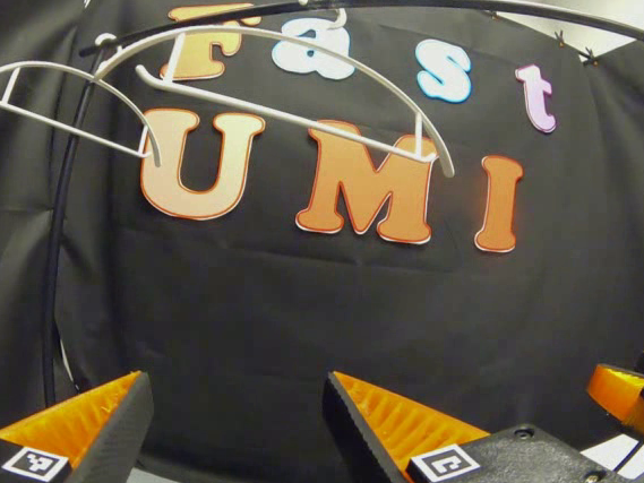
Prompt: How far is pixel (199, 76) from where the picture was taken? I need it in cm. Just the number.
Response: 82.0

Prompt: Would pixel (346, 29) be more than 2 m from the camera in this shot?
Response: No.

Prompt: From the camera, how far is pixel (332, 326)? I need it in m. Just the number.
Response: 0.865

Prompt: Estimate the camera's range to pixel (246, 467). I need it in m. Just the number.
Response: 0.845

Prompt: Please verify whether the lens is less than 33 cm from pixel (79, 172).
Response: No.

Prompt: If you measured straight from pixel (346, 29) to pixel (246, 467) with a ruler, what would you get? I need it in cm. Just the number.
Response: 145.3

